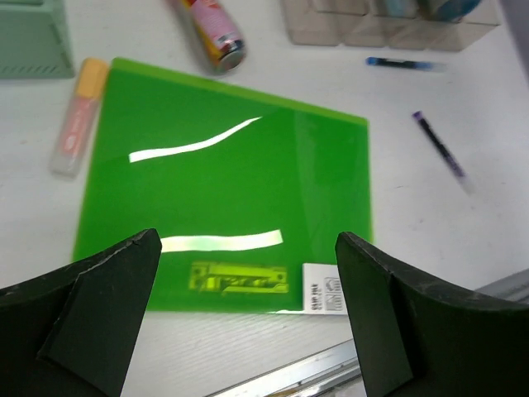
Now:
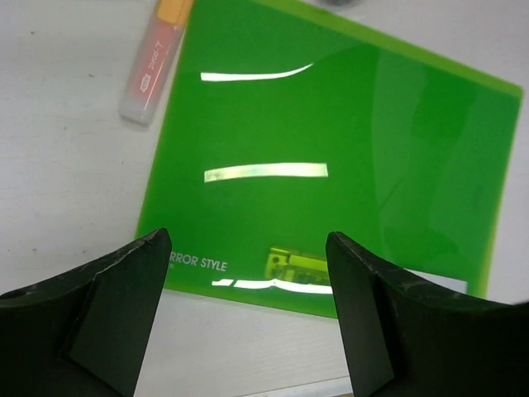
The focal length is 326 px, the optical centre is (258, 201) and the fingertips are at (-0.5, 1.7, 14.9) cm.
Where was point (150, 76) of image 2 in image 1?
[74, 137]
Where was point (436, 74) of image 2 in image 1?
[317, 119]
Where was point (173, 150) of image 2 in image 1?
[99, 193]
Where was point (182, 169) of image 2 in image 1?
[109, 207]
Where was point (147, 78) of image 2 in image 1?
[71, 139]
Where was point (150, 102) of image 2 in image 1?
[76, 157]
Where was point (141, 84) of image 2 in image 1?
[66, 144]
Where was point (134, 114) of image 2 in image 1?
[62, 168]
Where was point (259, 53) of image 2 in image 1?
[165, 113]
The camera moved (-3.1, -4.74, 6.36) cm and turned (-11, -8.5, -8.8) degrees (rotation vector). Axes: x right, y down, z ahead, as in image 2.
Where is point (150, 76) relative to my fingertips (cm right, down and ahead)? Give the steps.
Same point in image 1: (74, 137)
Lens distortion: small
Corrected for the turn = (74, 137) rotated by (11, 8.5, 8.8) degrees = (140, 51)
Disparity in y = 51 - 76 = -25 px
Pixels from centre = 51 - 201 = -150 px
Depth = (focal length × move down - pixels from centre × move ahead) / disparity = (326 × (-4.74) - (-150) × 6.36) / (-25) = (-1545.24 - (-954)) / (-25) = -591.24 / (-25) = 23.6 cm
Right of the camera ≈ -7.9 cm
Down from the camera ≈ -9.2 cm
Offset = (right, down, depth) - fingertips = (-7.9, -9.2, 23.6) - (-0.5, 1.7, 14.9) = (-7.4, -10.9, 8.7) cm
Between the fingers? no
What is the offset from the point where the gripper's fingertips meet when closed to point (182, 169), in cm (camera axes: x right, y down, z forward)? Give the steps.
Same point in image 1: (109, 207)
Lens distortion: small
Corrected for the turn = (109, 207) rotated by (11, 8.5, 8.8) degrees = (167, 127)
Disparity in y = 127 - 169 = -42 px
Pixels from centre = 127 - 201 = -74 px
Depth = (focal length × move down - pixels from centre × move ahead) / disparity = (326 × (-4.74) - (-74) × 6.36) / (-42) = (-1545.24 - (-470.64)) / (-42) = -1074.6 / (-42) = 25.6 cm
Right of the camera = (x - centre x) × depth / focal length = (182 - 258) × 25.6 / 326 = -6.0 cm
Down from the camera = (y - centre y) × depth / focal length = (169 - 201) × 25.6 / 326 = -2.5 cm
Offset = (right, down, depth) - fingertips = (-6.0, -2.5, 25.6) - (-0.5, 1.7, 14.9) = (-5.5, -4.2, 10.7) cm
Between the fingers? no
